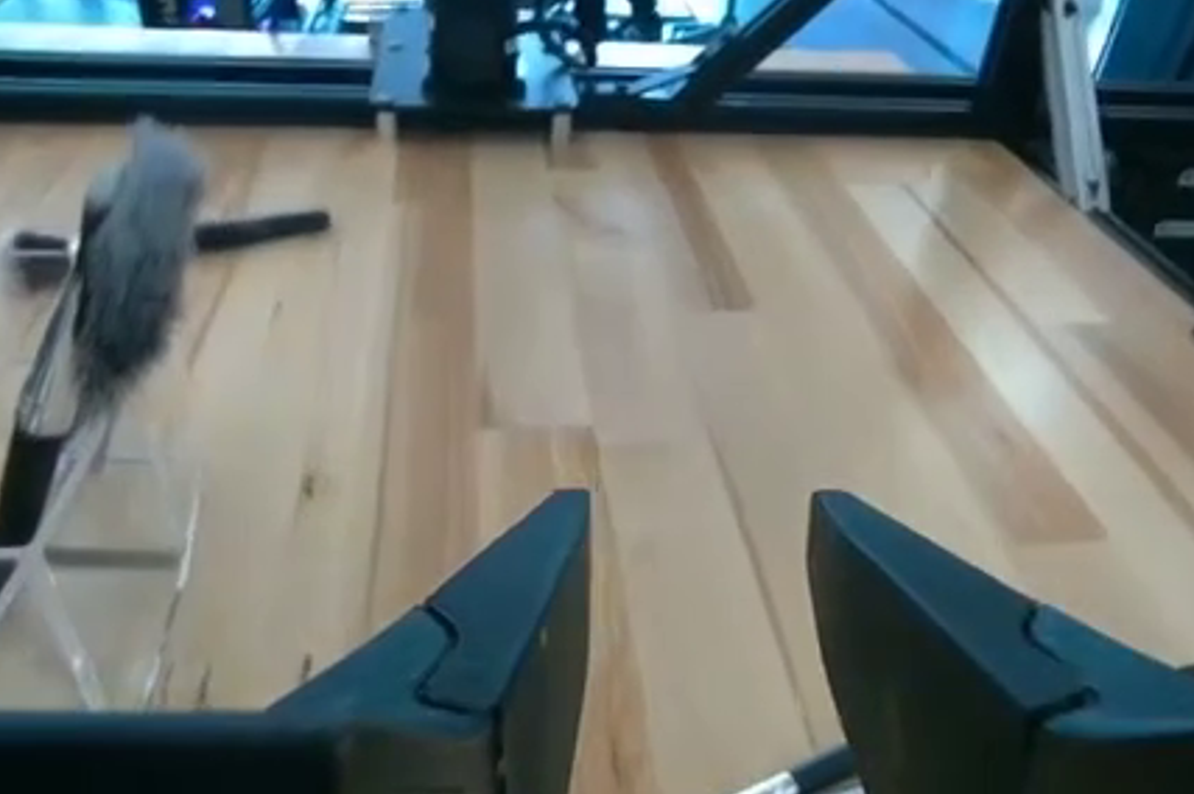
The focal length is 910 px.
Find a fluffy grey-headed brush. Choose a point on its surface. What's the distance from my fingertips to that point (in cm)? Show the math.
Where the fingertips would meet: pixel (708, 536), depth ≈ 11.0 cm
Fluffy grey-headed brush: pixel (144, 202), depth ≈ 19.8 cm
Forward = object depth - fingertip depth = 19.8 - 11.0 = 8.8 cm
Right of the fingertips ≈ -11.6 cm
Down from the fingertips ≈ -5.8 cm
Straight-line distance = √(forward² + right² + down²) = √(8.8² + (-11.6)² + (-5.8)²) = 15.7 cm
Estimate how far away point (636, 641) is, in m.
0.268
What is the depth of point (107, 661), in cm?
25.0
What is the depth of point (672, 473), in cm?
32.8
